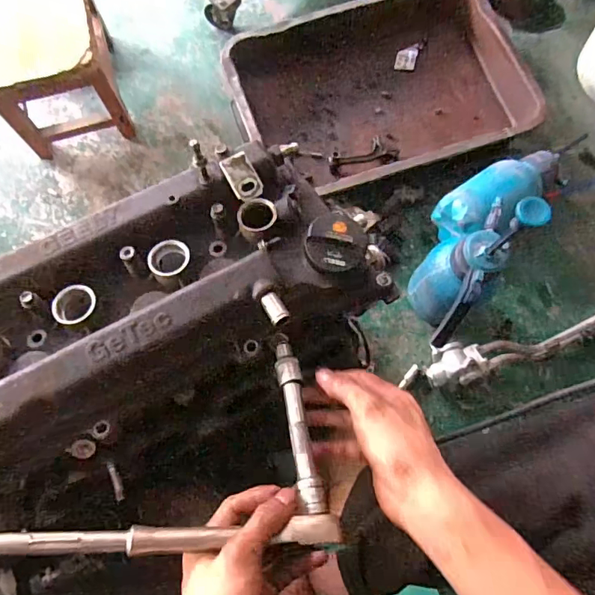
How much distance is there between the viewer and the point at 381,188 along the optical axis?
1.073 m

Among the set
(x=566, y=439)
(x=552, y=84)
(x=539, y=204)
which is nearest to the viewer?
(x=566, y=439)

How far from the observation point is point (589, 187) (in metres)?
1.131

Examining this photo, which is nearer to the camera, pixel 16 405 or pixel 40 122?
pixel 16 405

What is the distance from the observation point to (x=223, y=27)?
1.226 metres

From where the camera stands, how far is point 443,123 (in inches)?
47.28

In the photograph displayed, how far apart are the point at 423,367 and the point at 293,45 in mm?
802

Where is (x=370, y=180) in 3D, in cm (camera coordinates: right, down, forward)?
(15.7, -25.3, 105.6)

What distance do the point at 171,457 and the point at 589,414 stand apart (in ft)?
1.274

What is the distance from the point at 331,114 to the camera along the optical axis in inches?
47.04

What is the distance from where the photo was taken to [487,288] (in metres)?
1.076

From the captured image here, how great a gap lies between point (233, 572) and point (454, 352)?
0.764 metres

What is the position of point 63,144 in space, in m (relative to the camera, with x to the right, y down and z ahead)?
(-0.557, -0.362, 1.147)

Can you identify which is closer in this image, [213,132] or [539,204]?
[539,204]

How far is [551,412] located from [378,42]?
1.046m

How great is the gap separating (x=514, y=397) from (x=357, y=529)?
620 millimetres

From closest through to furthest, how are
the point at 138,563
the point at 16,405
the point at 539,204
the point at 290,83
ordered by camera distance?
the point at 16,405 < the point at 138,563 < the point at 539,204 < the point at 290,83

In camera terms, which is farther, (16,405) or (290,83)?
(290,83)

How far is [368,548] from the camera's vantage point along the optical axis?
19.36 inches

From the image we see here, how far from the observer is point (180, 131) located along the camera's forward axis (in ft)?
3.798

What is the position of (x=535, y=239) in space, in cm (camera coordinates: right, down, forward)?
(55.1, -13.3, 113.0)

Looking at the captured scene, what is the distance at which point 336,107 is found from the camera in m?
1.198

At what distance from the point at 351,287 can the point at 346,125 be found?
0.851 m
